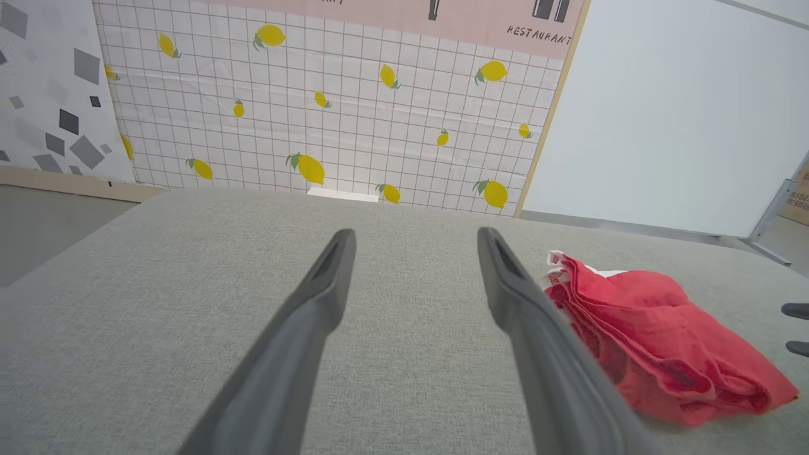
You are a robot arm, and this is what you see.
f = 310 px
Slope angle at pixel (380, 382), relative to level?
0°
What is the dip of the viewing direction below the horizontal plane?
31°
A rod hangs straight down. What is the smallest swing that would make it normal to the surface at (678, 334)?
29°
